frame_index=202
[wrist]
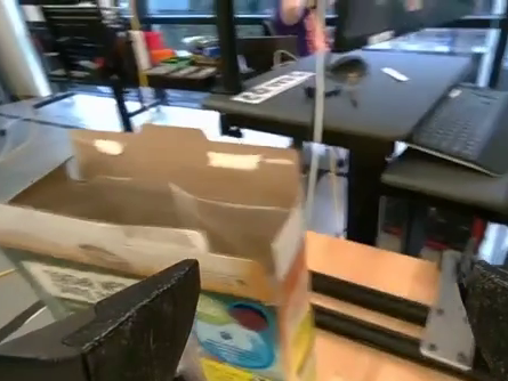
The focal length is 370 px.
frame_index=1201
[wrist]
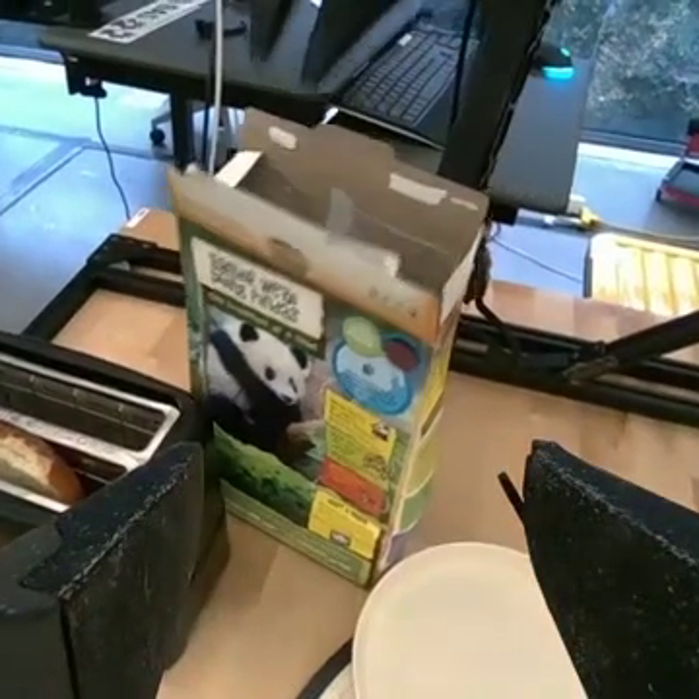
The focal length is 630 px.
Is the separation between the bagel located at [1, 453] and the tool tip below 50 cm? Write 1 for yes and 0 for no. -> 1
